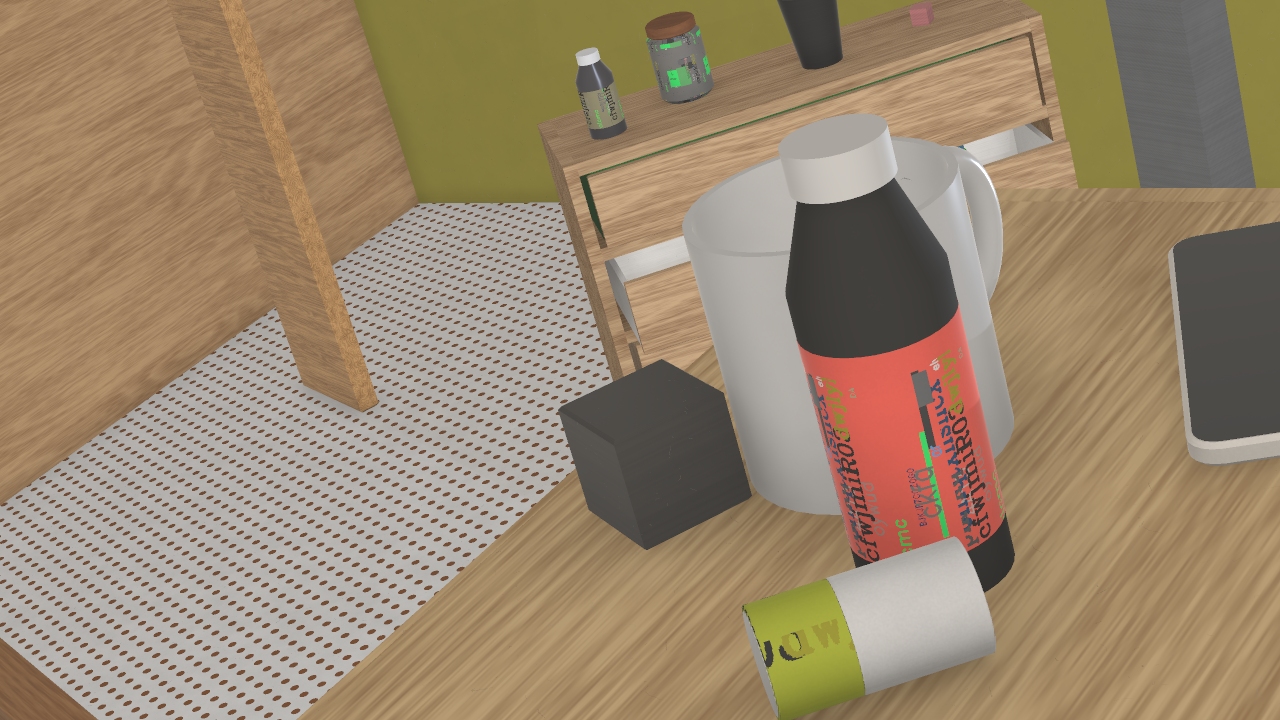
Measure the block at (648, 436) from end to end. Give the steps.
True size ≈ 5.3 cm
Edges: (621, 378), (691, 527)
Apparent size = √((691 − 621)² + (527 − 378)²) = 165 px
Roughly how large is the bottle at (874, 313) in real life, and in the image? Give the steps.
True size ≈ 12.1 cm
Edges: (829, 118), (929, 543)
Apparent size = √((929 − 829)² + (543 − 118)²) = 437 px
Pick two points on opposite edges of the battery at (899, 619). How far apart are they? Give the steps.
True size ≈ 6.2 cm
Edges: (757, 665), (983, 592)
Apparent size = √((983 − 757)² + (665 − 592)²) = 237 px
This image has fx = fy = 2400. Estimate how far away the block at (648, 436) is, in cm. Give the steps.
Depth = focal length × true size ÷ apparent size = 2400 × 5.3 ÷ 165 = 77.1 cm
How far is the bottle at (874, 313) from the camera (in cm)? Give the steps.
Depth = focal length × true size ÷ apparent size = 2400 × 12.1 ÷ 437 = 66.5 cm
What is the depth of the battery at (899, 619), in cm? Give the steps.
Depth = focal length × true size ÷ apparent size = 2400 × 6.2 ÷ 237 = 62.8 cm
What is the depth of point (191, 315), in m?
4.542
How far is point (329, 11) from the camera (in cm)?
481.7
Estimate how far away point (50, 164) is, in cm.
425.6
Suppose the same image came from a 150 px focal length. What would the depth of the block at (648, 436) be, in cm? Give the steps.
Depth = focal length × true size ÷ apparent size = 150 × 5.3 ÷ 165 = 4.8 cm
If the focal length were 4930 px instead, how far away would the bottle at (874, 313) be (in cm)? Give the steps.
Depth = focal length × true size ÷ apparent size = 4930 × 12.1 ÷ 437 = 136.5 cm
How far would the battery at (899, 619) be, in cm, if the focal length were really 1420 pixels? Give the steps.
Depth = focal length × true size ÷ apparent size = 1420 × 6.2 ÷ 237 = 37.1 cm
